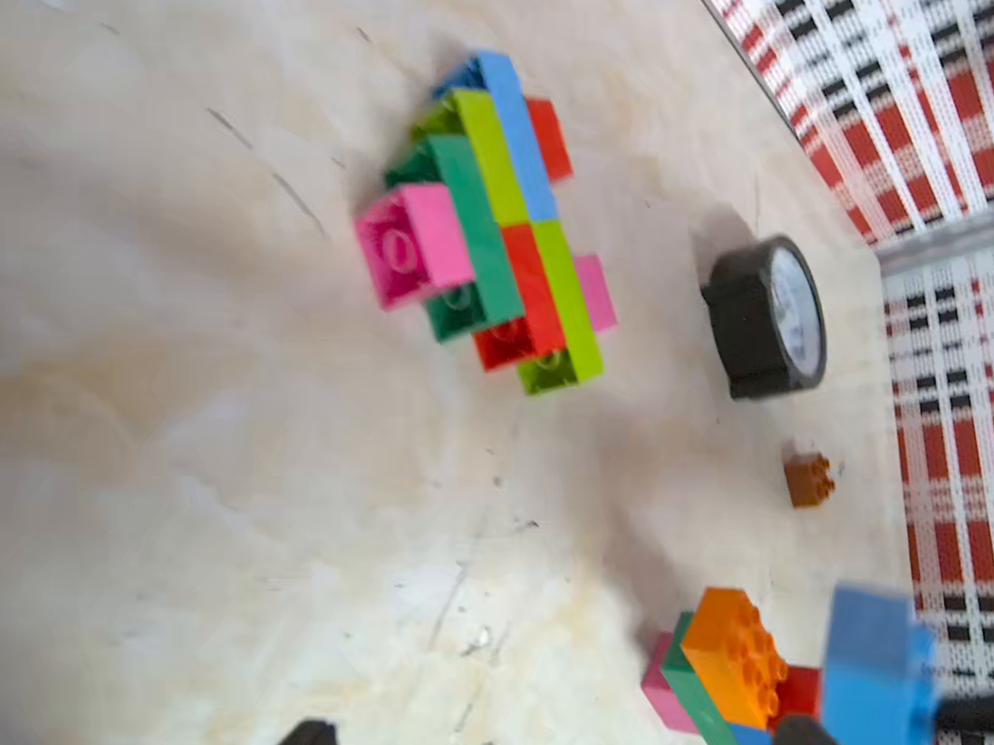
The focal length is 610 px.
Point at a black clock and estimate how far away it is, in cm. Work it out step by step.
Pixel: (767, 321)
Endpoints: (747, 245), (787, 394)
Size in pixels = √((787 - 747)² + (394 - 245)²) = 154 px
Real size ≈ 9.8 cm
Distance = focal length · real size / size in pixels = 610 · 9.8 / 154 = 38.8 cm
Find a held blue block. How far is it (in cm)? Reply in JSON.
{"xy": [872, 696], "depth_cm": 14.6}
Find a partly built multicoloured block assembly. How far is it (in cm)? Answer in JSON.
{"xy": [492, 225], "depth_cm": 22.6}
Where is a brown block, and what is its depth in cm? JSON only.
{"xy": [807, 480], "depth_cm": 45.6}
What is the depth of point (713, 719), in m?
0.28
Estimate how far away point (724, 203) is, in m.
0.46
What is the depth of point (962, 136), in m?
0.68
